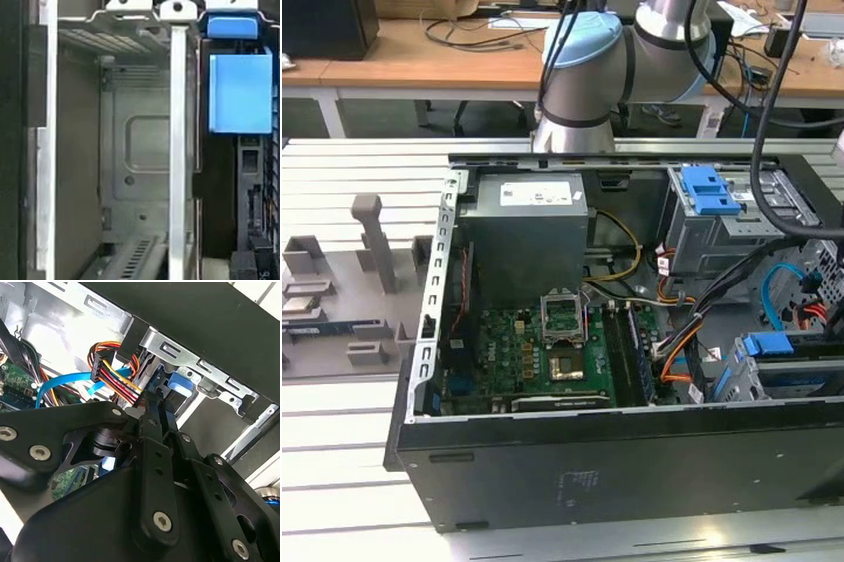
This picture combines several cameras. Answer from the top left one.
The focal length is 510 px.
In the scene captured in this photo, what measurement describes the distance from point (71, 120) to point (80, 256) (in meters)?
0.07

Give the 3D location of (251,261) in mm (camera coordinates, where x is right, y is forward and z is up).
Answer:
(34, 155, -37)

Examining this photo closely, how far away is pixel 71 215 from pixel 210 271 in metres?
0.10

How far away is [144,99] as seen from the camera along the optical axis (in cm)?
32.6

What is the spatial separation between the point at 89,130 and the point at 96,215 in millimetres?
52

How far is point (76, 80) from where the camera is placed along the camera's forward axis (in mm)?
277

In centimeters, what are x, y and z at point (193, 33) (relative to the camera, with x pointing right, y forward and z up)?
(1.9, 17.4, 3.7)

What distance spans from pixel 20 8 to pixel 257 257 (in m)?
0.11

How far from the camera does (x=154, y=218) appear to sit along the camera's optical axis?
0.33 meters

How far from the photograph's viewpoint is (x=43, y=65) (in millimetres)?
164

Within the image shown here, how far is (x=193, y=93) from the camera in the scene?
0.17m

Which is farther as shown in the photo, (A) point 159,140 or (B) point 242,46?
(A) point 159,140

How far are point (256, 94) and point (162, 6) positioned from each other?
43 mm

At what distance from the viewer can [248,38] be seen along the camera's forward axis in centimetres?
16.2

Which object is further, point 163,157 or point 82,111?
point 163,157

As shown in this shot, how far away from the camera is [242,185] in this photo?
0.563 ft

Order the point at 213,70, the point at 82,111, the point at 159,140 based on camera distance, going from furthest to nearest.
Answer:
the point at 159,140, the point at 82,111, the point at 213,70

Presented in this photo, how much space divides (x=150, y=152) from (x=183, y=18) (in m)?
0.17

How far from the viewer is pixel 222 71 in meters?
0.16

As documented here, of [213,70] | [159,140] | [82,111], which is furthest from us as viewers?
[159,140]

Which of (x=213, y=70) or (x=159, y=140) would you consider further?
(x=159, y=140)

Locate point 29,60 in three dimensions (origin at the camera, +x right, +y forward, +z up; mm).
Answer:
(-33, 162, 25)

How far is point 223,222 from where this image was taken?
0.17m
